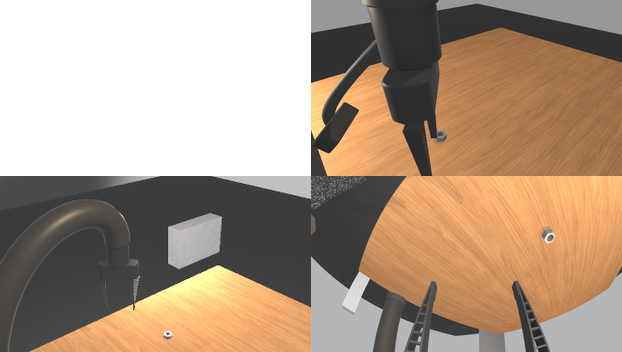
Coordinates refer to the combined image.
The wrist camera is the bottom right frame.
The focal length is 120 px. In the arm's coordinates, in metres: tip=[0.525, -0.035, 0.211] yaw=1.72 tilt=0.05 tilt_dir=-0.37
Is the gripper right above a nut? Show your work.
Nut: at (550, 237)
Spot straight below the gripper: (473, 228)
Gap right in the image: about 0.162 m
Gap up in the image: about -0.003 m
Image right, in the arm's axes = (cos(yaw), sin(yaw)) = (cos(1.72), sin(1.72)) = (-0.149, 0.989)
Image up, in the arm's axes = (-sin(yaw), cos(yaw)) = (-0.989, -0.149)
Move = gap right * image right + gap up * image up = 0.162 * (-0.149, 0.989) + (-0.003) * (-0.989, -0.149) = (-0.021, 0.161) m
Target = tip + move = (0.525, -0.035) + (-0.021, 0.161) = (0.504, 0.126) m
Length of the move = sqrt((-0.021)^2 + 0.161^2) = 0.162 m
Lined up (within 0.02 m)? 0.162 >= 0.02, so no
